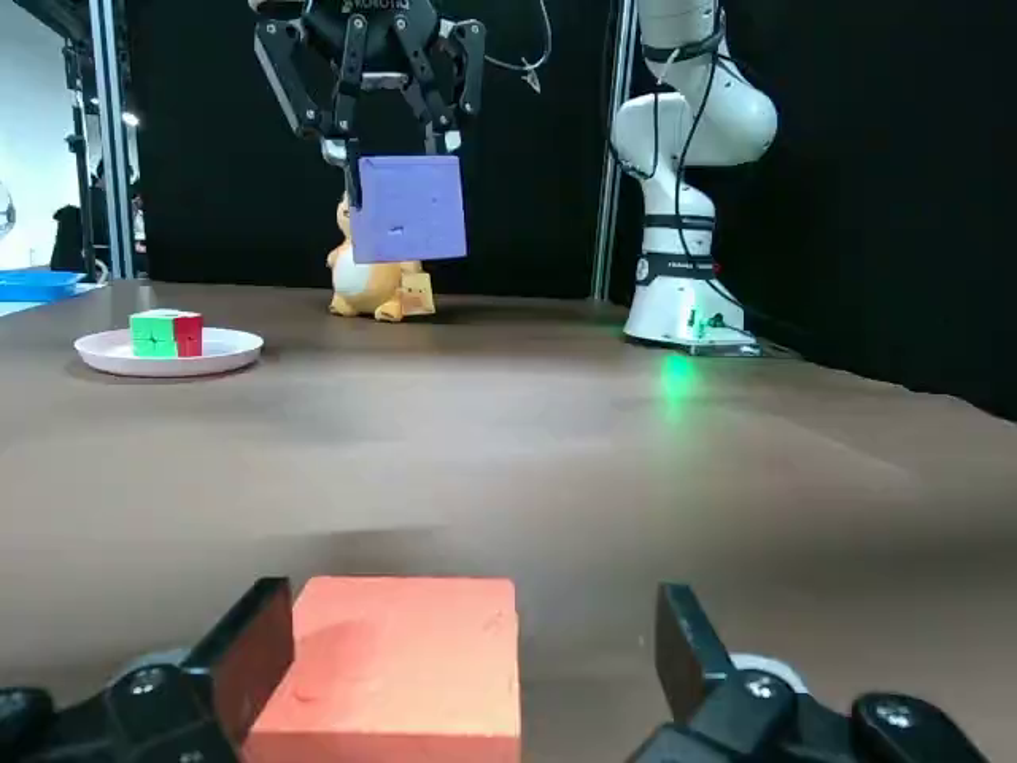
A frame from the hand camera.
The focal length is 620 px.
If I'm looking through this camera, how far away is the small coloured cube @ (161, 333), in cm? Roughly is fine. 63 cm
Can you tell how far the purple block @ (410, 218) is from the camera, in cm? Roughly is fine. 36 cm
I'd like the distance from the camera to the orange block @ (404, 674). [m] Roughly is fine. 0.14 m
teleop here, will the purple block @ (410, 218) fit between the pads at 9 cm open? yep
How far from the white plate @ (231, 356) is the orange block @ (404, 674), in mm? 580 mm
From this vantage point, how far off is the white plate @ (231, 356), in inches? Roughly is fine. 25 in
